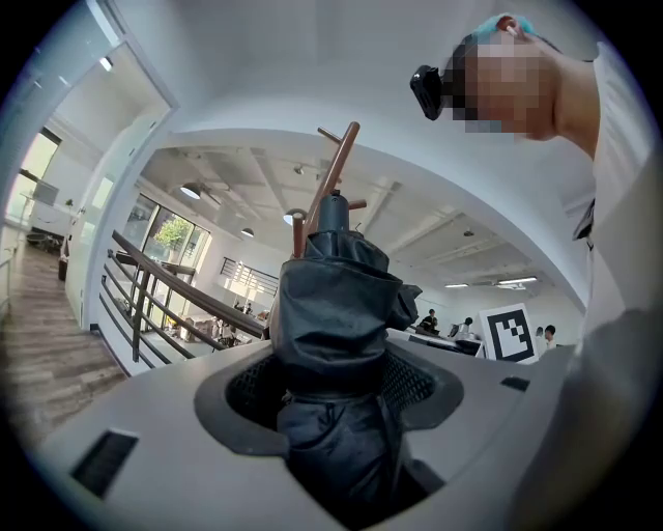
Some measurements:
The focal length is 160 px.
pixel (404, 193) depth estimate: 288 cm
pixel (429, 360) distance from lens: 7 cm
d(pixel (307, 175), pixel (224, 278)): 522 cm
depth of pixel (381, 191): 315 cm
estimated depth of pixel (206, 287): 517 cm
